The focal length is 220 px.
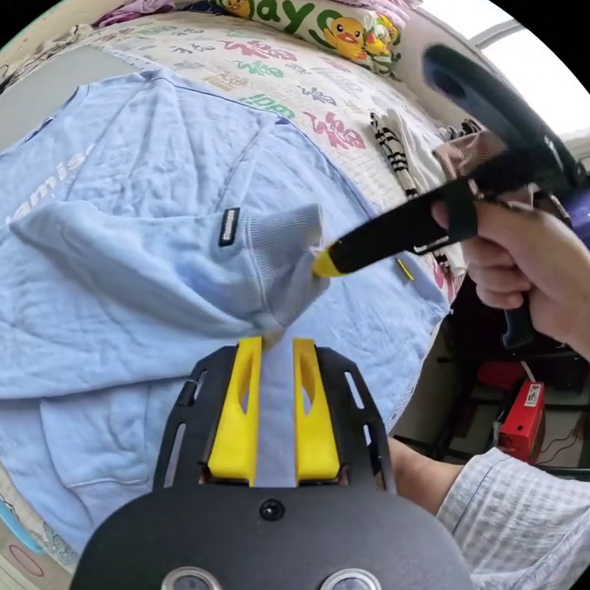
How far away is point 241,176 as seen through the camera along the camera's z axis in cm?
26.9

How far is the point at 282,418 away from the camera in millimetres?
207

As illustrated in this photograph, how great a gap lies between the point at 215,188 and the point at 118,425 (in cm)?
28.2

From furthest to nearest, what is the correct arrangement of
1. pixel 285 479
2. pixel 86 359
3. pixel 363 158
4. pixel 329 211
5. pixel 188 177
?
pixel 363 158
pixel 329 211
pixel 188 177
pixel 285 479
pixel 86 359

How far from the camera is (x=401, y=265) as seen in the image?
356 millimetres

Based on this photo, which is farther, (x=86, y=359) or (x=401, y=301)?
(x=401, y=301)

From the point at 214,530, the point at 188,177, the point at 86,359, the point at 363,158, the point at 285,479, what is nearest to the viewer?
the point at 214,530

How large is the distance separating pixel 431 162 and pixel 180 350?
2.211 ft

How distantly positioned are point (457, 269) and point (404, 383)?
1.059 ft

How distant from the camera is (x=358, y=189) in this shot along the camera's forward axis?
35.6 centimetres

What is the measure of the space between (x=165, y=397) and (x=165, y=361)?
35 millimetres

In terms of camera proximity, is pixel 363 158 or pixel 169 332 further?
pixel 363 158

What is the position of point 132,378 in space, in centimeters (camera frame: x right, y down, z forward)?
(-15.4, 7.3, 16.4)

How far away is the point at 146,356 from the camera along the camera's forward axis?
175 mm

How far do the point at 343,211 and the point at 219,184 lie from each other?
0.18m

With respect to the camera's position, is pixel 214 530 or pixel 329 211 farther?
pixel 329 211

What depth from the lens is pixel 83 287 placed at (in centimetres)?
16.3

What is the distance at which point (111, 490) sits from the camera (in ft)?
0.36

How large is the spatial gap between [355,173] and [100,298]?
0.44 meters

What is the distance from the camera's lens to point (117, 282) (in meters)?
0.17

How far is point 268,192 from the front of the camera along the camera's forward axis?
0.28m

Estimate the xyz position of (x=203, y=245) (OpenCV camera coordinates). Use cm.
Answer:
(-8.8, -5.0, 20.4)

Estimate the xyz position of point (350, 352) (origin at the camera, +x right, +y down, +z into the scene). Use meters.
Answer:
(0.068, 0.067, 0.260)
